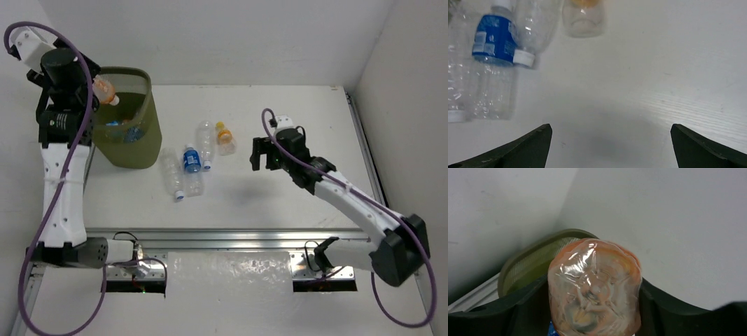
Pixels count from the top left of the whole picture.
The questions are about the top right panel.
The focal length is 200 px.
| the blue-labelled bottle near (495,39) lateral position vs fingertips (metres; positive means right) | -0.183 |
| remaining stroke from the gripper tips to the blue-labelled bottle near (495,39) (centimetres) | 19.7 |
